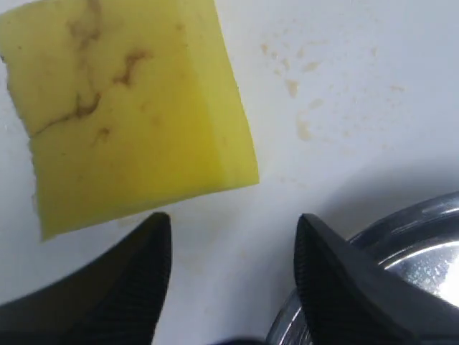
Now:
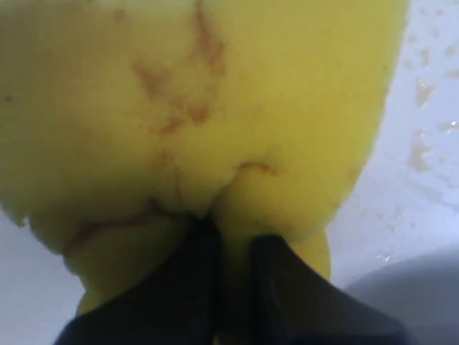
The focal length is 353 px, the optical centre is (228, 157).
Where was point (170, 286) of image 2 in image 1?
on the gripper
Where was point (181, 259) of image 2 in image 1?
on the gripper
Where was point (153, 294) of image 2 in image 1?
on the gripper
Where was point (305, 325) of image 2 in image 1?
on the gripper
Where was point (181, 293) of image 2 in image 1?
on the gripper
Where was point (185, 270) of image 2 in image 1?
on the gripper
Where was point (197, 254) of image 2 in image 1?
on the gripper
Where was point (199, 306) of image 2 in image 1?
on the gripper
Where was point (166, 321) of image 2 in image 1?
on the gripper
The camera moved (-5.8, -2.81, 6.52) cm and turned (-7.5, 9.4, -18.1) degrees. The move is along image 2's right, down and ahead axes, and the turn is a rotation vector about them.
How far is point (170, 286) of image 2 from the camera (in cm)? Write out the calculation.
Match in image 1: it moves with the camera, so can't triangulate
Depth ≈ 7.1 cm
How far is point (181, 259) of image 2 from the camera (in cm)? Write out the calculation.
Match in image 1: it moves with the camera, so can't triangulate
Depth ≈ 8.4 cm
